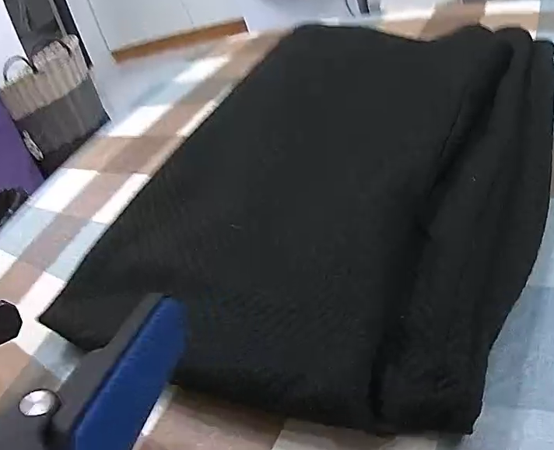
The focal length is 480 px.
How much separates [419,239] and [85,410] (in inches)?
7.65

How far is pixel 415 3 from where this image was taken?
1552 mm

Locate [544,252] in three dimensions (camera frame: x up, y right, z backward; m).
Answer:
(-0.018, 0.142, -0.228)

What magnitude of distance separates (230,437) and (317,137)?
21.5 centimetres

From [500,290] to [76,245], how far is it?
0.31 meters

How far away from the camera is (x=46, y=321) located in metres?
0.28

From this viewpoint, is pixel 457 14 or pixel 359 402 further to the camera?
pixel 457 14

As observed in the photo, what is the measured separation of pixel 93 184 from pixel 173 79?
24.7cm

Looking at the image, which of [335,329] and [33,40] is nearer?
[335,329]

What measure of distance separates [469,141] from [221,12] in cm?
283.8

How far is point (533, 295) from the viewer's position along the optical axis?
212 millimetres

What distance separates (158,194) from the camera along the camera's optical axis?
0.34m

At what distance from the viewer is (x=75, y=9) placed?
3.46 m

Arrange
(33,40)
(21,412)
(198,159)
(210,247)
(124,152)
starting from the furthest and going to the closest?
(33,40)
(124,152)
(198,159)
(210,247)
(21,412)

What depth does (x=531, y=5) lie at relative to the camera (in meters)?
0.49

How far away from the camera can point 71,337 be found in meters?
0.26

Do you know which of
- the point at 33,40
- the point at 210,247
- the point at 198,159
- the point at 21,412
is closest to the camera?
the point at 21,412

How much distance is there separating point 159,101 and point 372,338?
17.92 inches

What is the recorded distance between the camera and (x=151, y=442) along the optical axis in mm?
227

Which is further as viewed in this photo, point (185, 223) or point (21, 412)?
point (185, 223)

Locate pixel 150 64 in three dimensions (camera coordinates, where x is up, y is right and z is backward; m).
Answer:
(1.075, -0.914, -3.108)

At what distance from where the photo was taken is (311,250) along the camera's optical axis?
0.26 meters

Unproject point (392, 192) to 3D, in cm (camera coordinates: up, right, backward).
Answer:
(1.8, 6.6, -26.7)
